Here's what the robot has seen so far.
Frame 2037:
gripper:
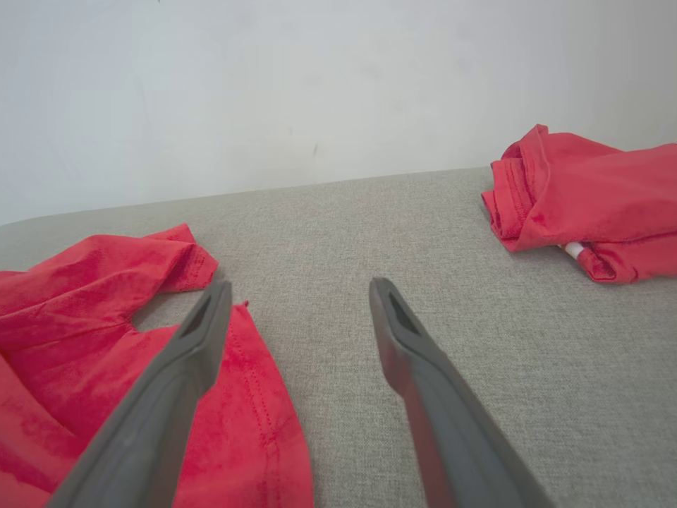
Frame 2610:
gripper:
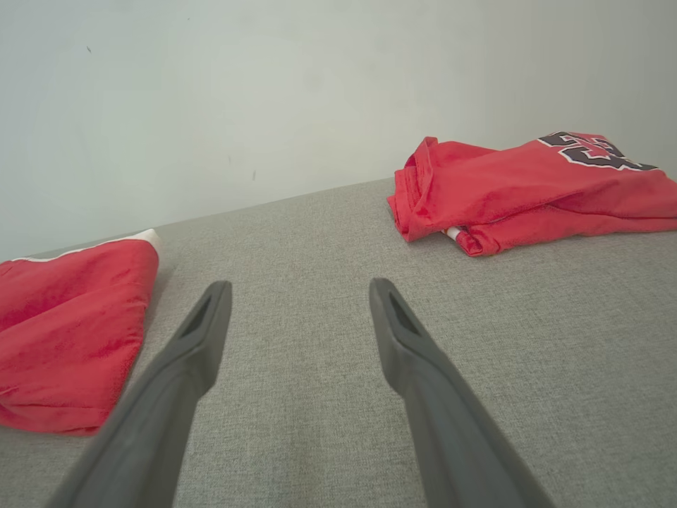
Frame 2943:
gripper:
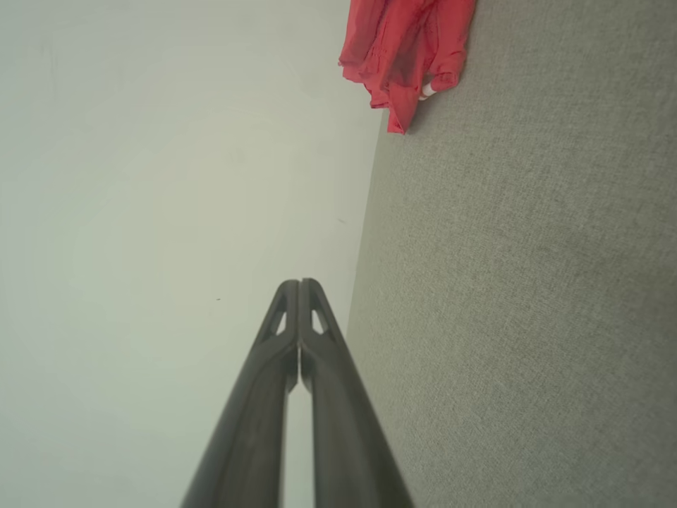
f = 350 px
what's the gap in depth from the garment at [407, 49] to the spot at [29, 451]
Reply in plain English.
Around 364 mm, I think.
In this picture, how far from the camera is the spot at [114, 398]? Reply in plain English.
The spot at [114, 398] sits about 674 mm away.
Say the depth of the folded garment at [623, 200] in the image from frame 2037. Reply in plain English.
The folded garment at [623, 200] in the image from frame 2037 sits about 227 mm away.
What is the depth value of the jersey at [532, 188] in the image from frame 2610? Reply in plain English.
It's 276 mm away.
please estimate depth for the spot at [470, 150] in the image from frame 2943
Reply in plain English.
I'd estimate 266 mm.
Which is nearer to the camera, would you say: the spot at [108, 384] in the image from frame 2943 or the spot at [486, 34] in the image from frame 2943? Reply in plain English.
The spot at [486, 34] in the image from frame 2943 is closest.
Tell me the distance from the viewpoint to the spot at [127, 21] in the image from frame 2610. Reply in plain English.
I'd estimate 504 mm.
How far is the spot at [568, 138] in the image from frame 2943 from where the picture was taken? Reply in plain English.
It's 183 mm away.
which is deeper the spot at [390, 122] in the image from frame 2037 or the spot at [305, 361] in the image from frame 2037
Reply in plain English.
The spot at [390, 122] in the image from frame 2037.
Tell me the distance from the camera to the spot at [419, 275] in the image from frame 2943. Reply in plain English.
Looks like 320 mm.
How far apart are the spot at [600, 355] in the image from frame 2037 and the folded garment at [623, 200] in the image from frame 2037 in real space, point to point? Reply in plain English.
Estimated: 108 mm.
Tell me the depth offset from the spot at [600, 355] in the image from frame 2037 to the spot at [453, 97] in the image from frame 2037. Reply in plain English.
The spot at [453, 97] in the image from frame 2037 sits 348 mm further back.
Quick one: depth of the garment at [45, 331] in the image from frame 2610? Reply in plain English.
That's 219 mm.
